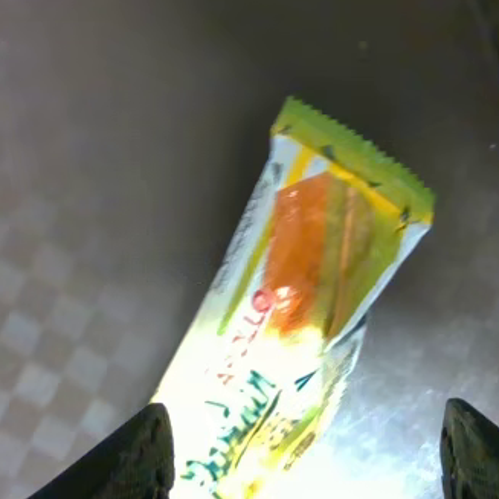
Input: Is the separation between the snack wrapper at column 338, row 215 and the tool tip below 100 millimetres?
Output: yes
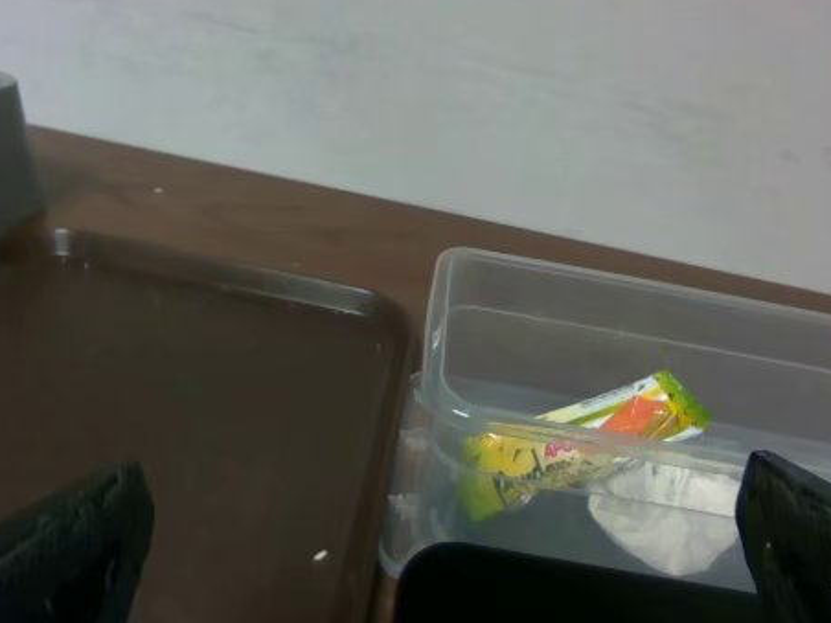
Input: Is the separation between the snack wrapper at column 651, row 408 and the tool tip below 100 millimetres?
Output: no
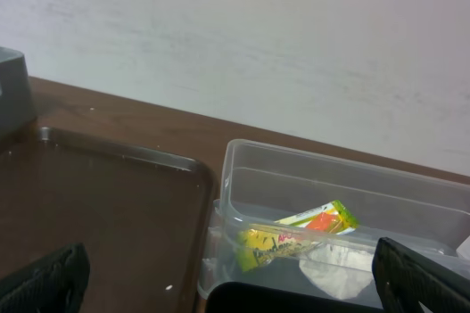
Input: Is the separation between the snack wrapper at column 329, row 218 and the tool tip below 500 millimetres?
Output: yes
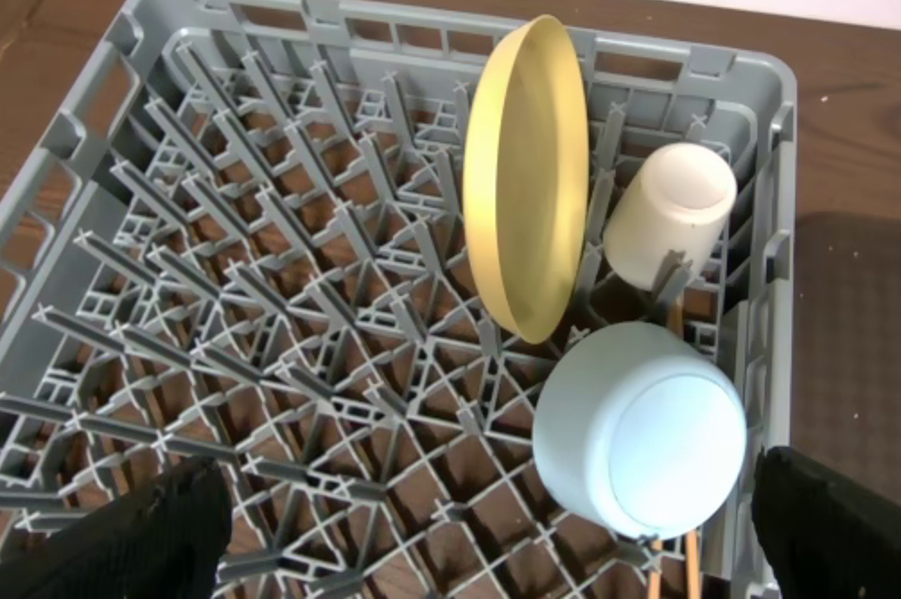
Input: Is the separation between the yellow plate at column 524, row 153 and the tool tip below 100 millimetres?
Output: no
